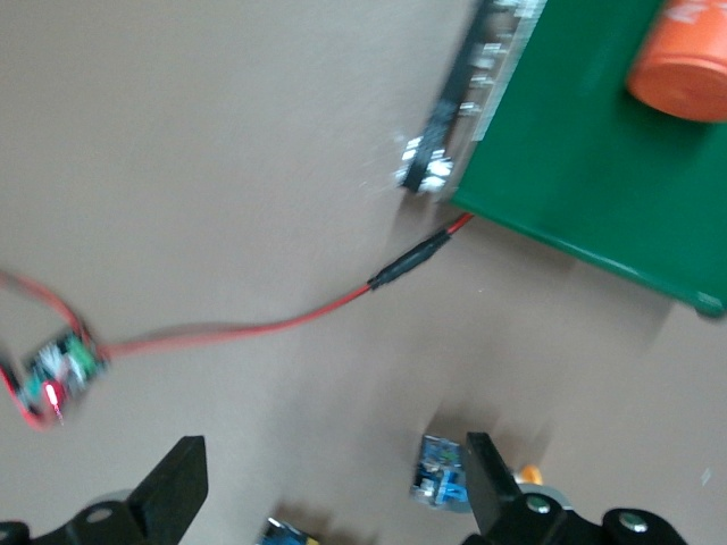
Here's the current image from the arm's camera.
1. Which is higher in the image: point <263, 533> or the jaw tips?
The jaw tips are higher in the image.
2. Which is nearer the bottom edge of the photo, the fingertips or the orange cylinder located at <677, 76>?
The fingertips are nearer the bottom of the photo than the orange cylinder located at <677, 76>.
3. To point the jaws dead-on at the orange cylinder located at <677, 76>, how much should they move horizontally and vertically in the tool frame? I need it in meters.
It's 0.140 m to the right and 0.144 m up.
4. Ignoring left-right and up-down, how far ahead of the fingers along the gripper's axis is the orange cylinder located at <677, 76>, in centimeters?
About 3.1 cm along the axis.
